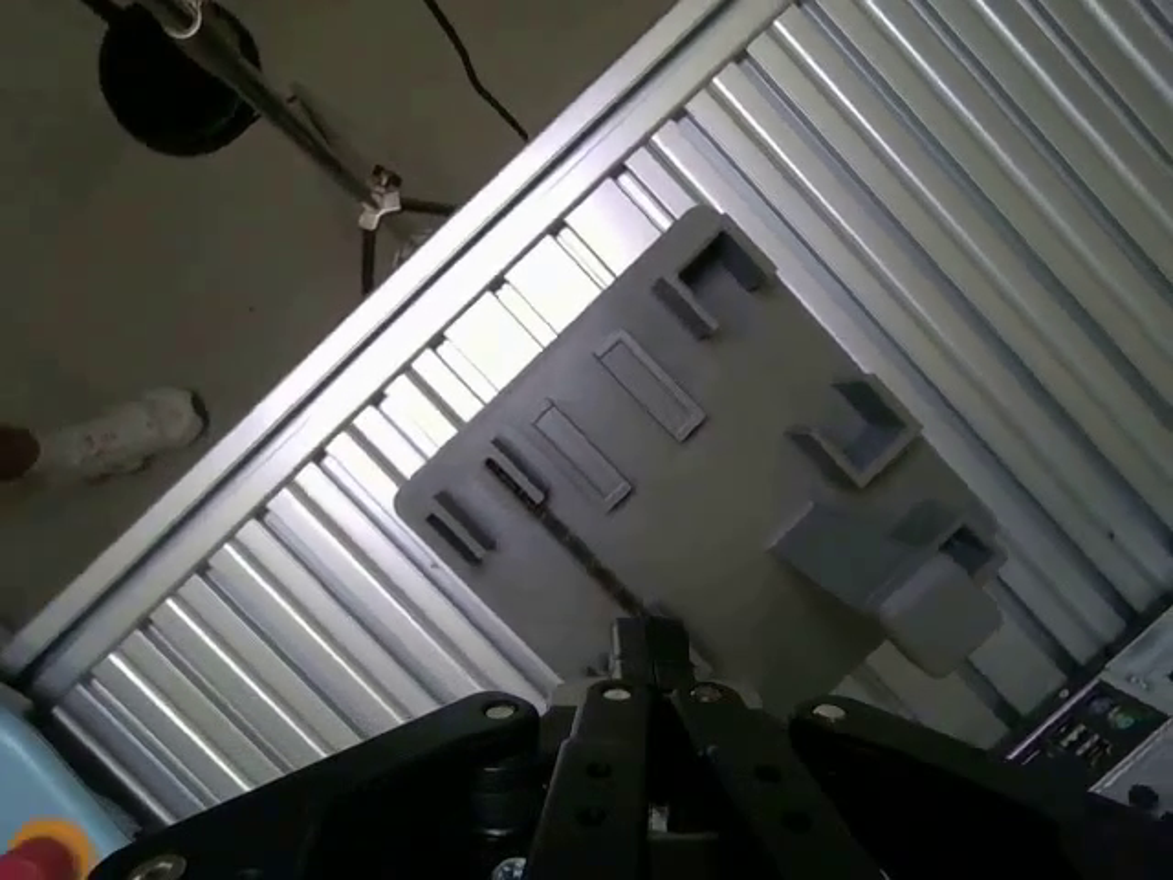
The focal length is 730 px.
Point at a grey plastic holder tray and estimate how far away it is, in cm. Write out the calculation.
Position in the image: (636, 472)
Opposite edges: (548, 350), (849, 669)
Apparent size = √((849 − 548)² + (669 − 350)²) = 439 px
Real size ≈ 21.3 cm
Distance = focal length × real size ÷ apparent size = 730 × 21.3 ÷ 439 = 35.4 cm
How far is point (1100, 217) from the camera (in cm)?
34.8
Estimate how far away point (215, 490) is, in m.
0.349
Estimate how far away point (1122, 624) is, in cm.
36.0
